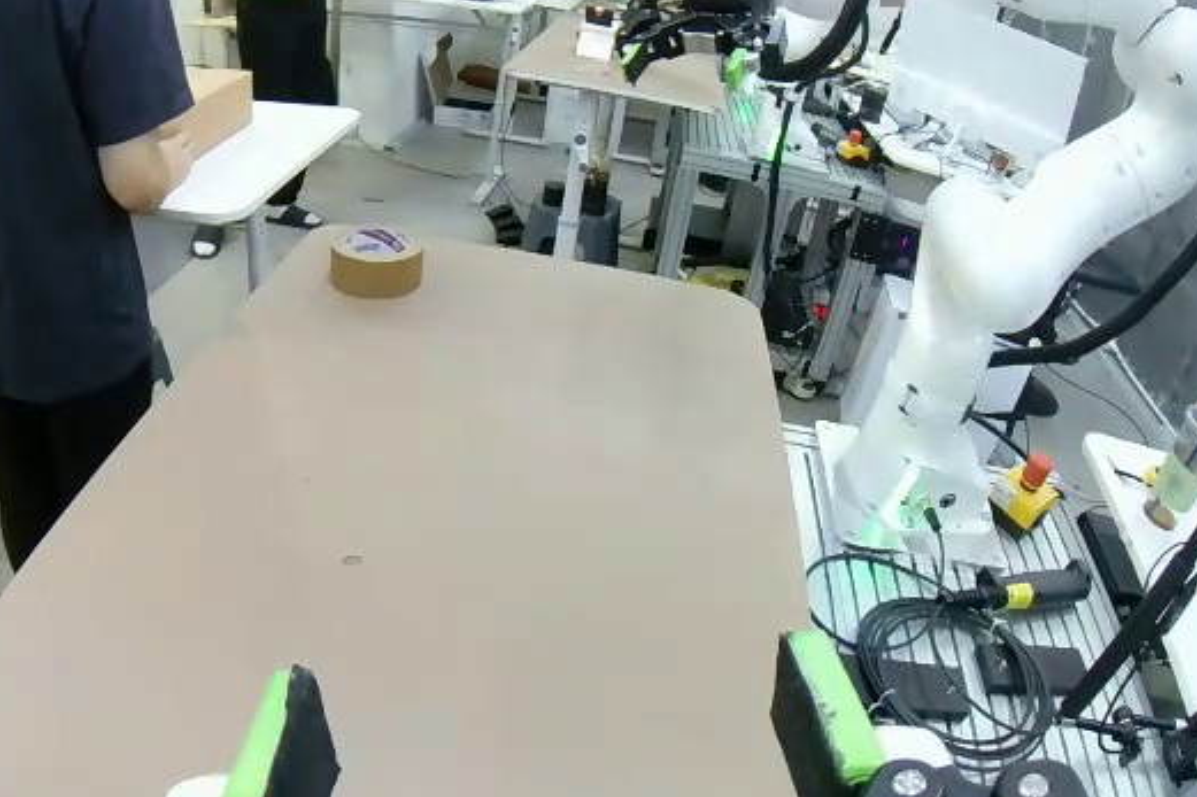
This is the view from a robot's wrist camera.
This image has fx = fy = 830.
* **gripper opening for the tape roll:** 4.1 inches
* **distance from the tape roll at (x=373, y=262) to the box at (x=221, y=113):** 26.1 inches
* **nearer the camera, the box at (x=221, y=113) or the tape roll:** the tape roll
